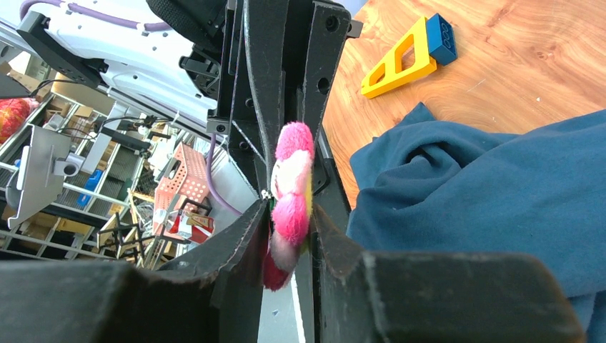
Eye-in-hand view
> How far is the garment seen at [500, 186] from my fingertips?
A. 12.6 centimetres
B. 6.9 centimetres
A.
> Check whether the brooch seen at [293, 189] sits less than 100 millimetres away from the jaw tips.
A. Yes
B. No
A.
